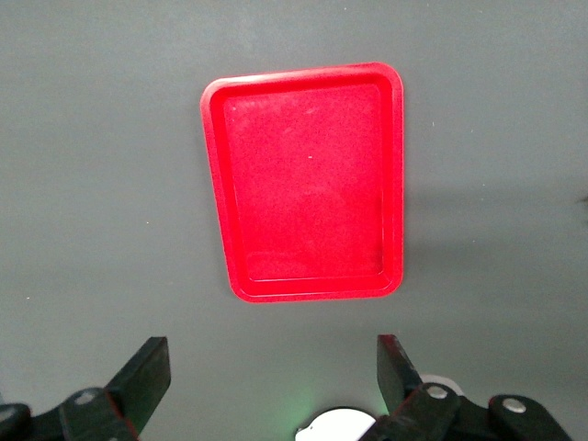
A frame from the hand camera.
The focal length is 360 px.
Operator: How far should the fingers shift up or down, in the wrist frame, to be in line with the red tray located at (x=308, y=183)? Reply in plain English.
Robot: Target offset 91 mm up.
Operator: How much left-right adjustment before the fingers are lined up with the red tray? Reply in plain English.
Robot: It's 26 mm right.
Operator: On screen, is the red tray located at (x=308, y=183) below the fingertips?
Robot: No.
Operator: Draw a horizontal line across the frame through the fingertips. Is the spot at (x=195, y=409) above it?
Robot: No.
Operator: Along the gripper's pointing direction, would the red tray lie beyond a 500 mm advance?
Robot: No.
